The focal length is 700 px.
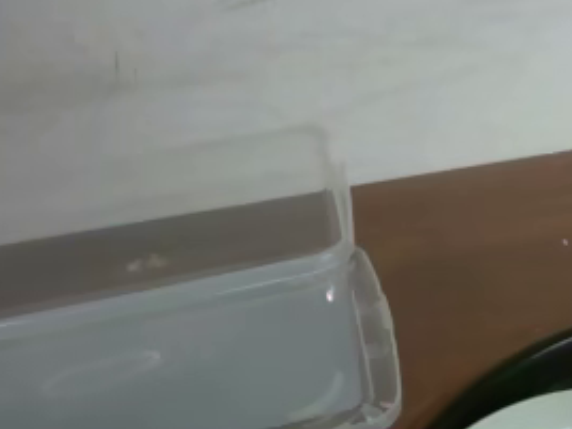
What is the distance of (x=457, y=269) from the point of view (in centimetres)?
46.2

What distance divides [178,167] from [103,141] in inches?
2.45

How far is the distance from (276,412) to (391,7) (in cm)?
35.7

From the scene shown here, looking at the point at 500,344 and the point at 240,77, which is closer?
the point at 500,344

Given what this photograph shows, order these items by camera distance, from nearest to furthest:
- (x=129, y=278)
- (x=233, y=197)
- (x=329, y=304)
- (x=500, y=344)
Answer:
(x=329, y=304) → (x=500, y=344) → (x=129, y=278) → (x=233, y=197)

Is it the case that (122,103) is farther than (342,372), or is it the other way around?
(122,103)

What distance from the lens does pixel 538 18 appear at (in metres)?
0.563

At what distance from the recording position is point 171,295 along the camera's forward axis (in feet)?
0.996

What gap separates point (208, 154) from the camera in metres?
0.622

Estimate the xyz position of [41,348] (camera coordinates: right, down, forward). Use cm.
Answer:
(-10.2, 5.8, 31.7)

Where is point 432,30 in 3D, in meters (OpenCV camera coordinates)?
(0.121, -0.151, 0.571)

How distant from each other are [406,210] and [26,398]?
0.325 metres

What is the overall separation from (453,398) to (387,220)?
222 mm

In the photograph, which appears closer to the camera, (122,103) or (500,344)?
(500,344)

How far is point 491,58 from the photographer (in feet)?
1.894

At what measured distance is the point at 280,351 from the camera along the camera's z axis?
0.323m

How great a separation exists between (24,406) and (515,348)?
0.248 metres

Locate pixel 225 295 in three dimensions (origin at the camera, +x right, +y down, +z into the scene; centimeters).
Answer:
(-2.5, 3.5, 30.4)

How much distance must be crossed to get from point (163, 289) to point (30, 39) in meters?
0.358

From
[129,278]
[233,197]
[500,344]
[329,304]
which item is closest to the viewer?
[329,304]

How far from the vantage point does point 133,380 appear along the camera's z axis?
32.7cm

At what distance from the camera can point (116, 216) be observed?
2.123 ft

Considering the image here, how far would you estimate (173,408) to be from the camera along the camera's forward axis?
13.28 inches
